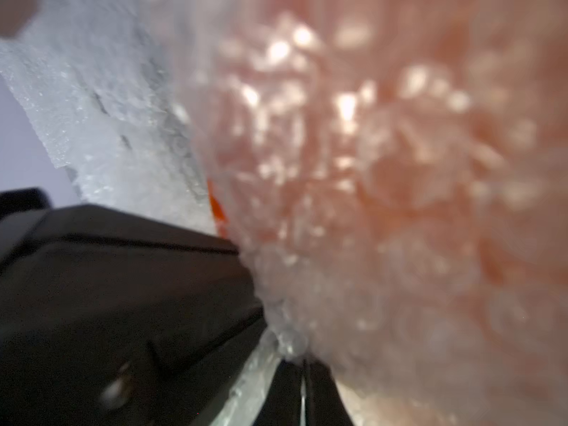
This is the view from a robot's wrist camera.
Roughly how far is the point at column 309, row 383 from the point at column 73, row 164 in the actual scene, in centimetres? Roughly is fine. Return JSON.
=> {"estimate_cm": 37}
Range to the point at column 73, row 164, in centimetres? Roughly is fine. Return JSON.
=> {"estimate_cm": 31}
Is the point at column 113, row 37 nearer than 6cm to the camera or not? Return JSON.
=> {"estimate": false}
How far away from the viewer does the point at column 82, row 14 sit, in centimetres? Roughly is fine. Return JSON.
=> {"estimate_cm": 15}
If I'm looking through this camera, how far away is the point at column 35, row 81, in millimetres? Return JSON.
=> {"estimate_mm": 276}
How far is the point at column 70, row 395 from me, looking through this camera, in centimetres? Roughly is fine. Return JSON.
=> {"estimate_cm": 4}
